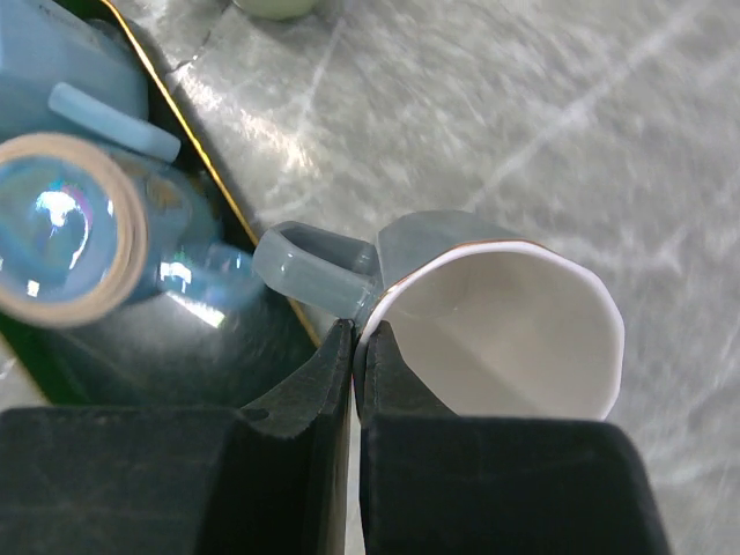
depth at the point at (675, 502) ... 35 centimeters
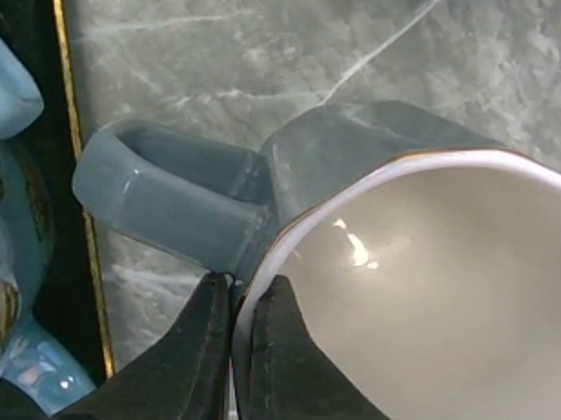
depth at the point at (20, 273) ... 17 centimeters
